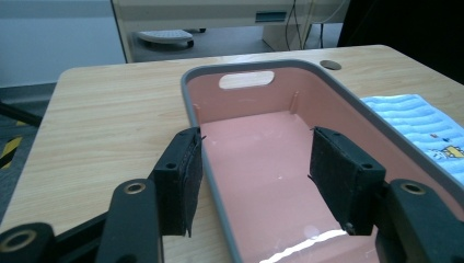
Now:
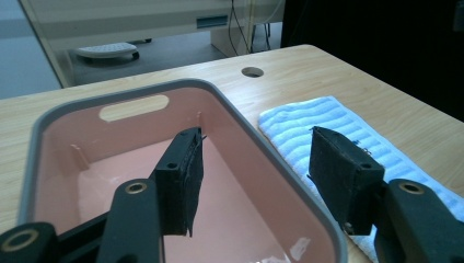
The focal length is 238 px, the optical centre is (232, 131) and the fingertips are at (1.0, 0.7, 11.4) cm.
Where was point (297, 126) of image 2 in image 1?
[385, 117]
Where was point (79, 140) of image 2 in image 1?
[200, 101]
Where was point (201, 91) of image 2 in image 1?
[305, 72]
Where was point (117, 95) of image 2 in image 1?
[238, 66]
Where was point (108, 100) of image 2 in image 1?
[230, 69]
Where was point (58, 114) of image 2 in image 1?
[194, 75]
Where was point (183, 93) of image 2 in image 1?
[287, 72]
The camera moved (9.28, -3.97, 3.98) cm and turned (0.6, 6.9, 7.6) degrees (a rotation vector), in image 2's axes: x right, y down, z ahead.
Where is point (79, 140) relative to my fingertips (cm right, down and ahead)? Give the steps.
In image 1: (200, 101)
Lens distortion: small
Corrected for the turn = (200, 101) rotated by (-0.6, -6.9, -7.6) degrees = (167, 109)
Parallax in x = 167 - 79 = 88 px
Pixels from centre = 167 - 232 = -65 px
Depth = (focal length · move right - pixels from centre · move ahead) / parallax = (238 · 9.28 - (-65) · 3.98) / 88 = (2208.64 - (-258.7)) / 88 = 2467.34 / 88 = 28.0 cm
Right of the camera = (x - centre x) · depth / focal length = (79 - 232) · 28.0 / 238 = -18.0 cm
Down from the camera = (y - centre y) · depth / focal length = (140 - 131) · 28.0 / 238 = 1.1 cm
Offset = (right, down, depth) - fingertips = (-18.0, 1.1, 28.0) - (1.0, 0.7, 11.4) = (-19.0, 0.4, 16.6) cm
Is that point where the fingertips would close? no
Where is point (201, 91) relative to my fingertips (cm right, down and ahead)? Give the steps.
In image 1: (305, 72)
Lens distortion: small
Corrected for the turn = (305, 72) rotated by (-0.6, -6.9, -7.6) degrees = (267, 69)
Parallax in x = 267 - 201 = 66 px
Pixels from centre = 267 - 232 = 35 px
Depth = (focal length · move right - pixels from centre · move ahead) / parallax = (238 · 9.28 - 35 · 3.98) / 66 = (2208.64 - 139.3) / 66 = 2069.34 / 66 = 31.4 cm
Right of the camera = (x - centre x) · depth / focal length = (201 - 232) · 31.4 / 238 = -4.1 cm
Down from the camera = (y - centre y) · depth / focal length = (91 - 131) · 31.4 / 238 = -5.3 cm
Offset = (right, down, depth) - fingertips = (-4.1, -5.3, 31.4) - (1.0, 0.7, 11.4) = (-5.1, -6.0, 20.0) cm
Is that point where the fingertips would close? no
